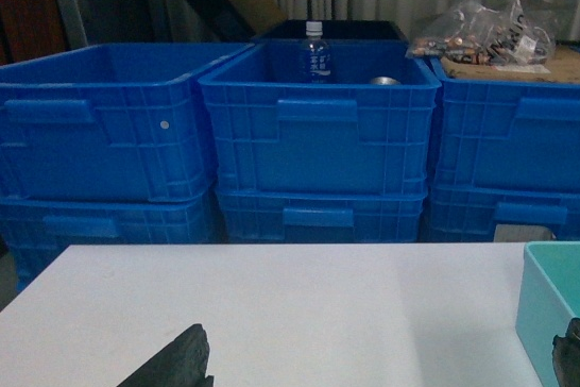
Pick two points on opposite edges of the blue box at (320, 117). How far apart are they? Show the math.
True size ≈ 29.1 cm
Endpoints: (211, 116), (430, 119)
Apparent size = √((430 - 211)² + (119 - 116)²) = 219 px
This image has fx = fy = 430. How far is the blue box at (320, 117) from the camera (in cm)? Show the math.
Distance = focal length × true size / apparent size = 430 × 29.1 / 219 = 57.1 cm
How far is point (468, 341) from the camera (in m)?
0.443
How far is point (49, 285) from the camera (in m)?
0.519
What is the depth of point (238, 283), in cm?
52.6
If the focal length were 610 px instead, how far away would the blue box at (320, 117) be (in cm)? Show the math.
Distance = focal length × true size / apparent size = 610 × 29.1 / 219 = 81.1 cm
